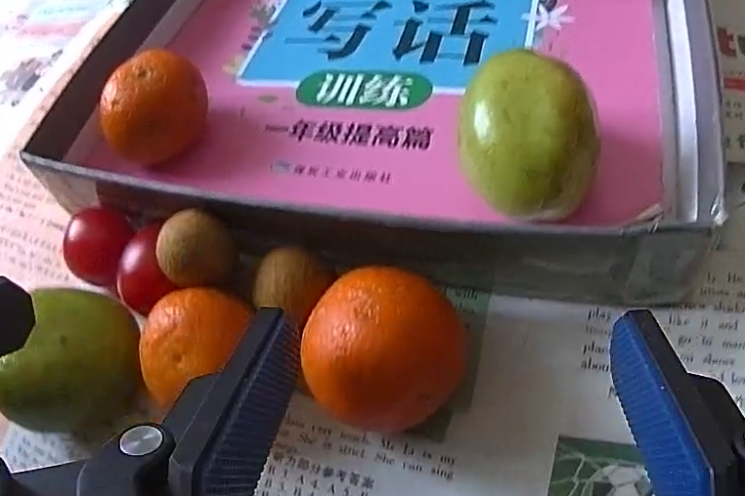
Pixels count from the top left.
Q1. What would you say the width of the orange at (382, 351) is in inches?
A1. 1.5 inches

Q2. Say which is nearer to the lens: the green fruit at (529, 141) or the orange at (382, 351).
A2. the orange

